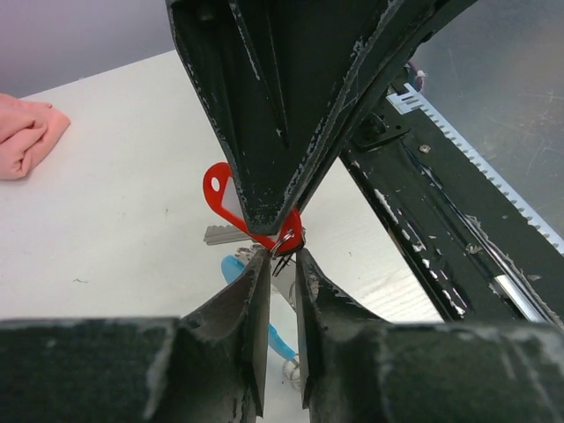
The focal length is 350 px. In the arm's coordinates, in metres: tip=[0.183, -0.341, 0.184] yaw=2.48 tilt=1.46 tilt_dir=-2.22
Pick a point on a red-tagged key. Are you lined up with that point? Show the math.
Red-tagged key: pixel (226, 199)
Spot straight below the gripper: (281, 255)
Error right in the picture ≈ -0.017 m
Error up in the picture ≈ 0.012 m
Picture right, in the arm's axes = (cos(yaw), sin(yaw)) = (cos(2.48), sin(2.48)) = (-0.789, 0.614)
Picture up, in the arm's axes = (-sin(yaw), cos(yaw)) = (-0.614, -0.789)
Move = error right × picture right + error up × picture up = -0.017 × (-0.789, 0.614) + 0.012 × (-0.614, -0.789) = (0.006, -0.020) m
Goal = tip + move = (0.183, -0.341) + (0.006, -0.020) = (0.189, -0.361) m
Length of the move = √(0.006² + (-0.020)²) = 0.021 m
Lined up (within 0.02 m)? 0.021 ≥ 0.02, so no
